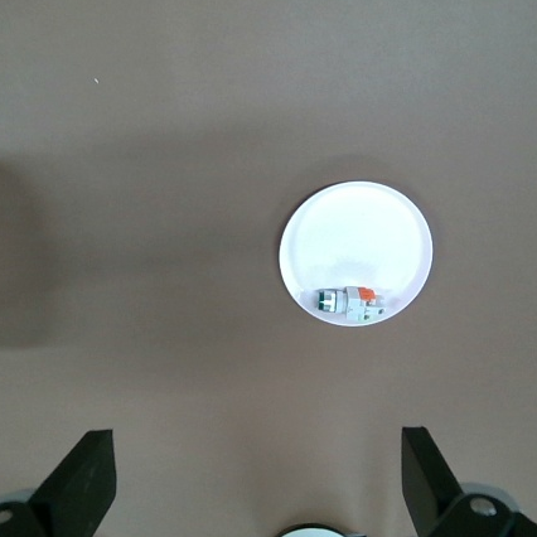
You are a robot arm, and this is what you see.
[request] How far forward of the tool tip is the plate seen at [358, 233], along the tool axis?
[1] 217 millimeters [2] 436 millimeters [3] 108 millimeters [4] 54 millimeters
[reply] [2]
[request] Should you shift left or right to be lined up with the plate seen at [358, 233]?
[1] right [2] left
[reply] [1]
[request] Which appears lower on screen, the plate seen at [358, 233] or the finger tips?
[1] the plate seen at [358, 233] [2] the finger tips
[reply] [2]
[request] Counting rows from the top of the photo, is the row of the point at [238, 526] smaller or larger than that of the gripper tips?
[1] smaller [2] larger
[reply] [2]
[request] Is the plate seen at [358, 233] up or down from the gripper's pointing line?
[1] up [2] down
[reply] [1]
